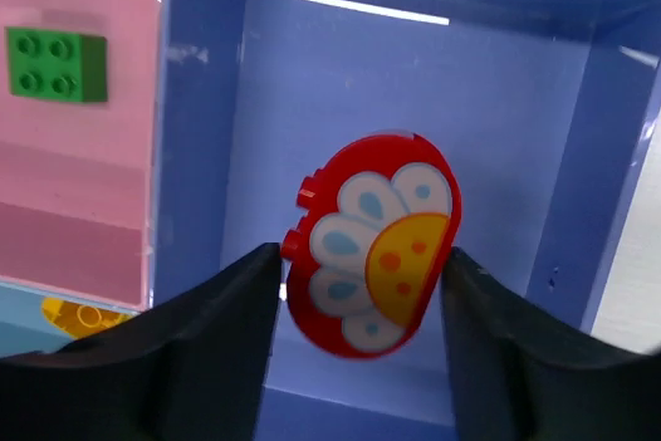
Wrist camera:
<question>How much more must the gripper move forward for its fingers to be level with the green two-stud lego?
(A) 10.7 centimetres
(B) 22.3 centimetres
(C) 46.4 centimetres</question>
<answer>A</answer>
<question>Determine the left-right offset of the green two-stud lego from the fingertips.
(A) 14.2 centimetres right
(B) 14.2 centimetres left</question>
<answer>B</answer>
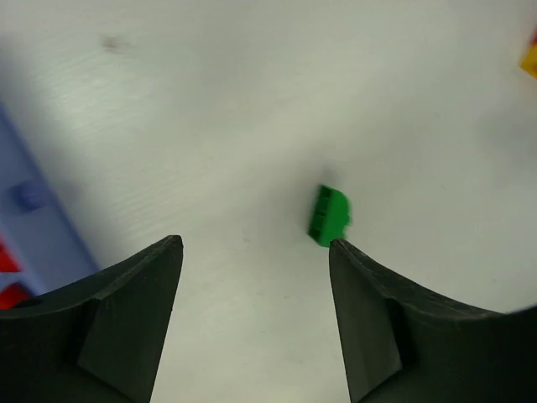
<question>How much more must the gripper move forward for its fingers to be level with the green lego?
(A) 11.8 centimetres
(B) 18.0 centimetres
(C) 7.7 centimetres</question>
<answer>C</answer>
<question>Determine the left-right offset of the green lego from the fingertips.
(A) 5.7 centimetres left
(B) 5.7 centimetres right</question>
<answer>B</answer>
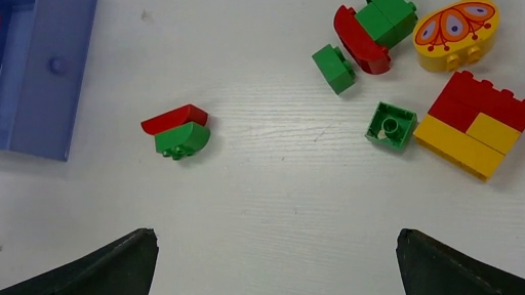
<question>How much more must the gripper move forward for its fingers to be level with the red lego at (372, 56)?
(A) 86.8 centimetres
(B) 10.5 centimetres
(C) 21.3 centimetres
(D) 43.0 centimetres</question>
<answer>C</answer>
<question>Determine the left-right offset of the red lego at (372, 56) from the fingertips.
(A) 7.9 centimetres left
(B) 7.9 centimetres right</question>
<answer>B</answer>
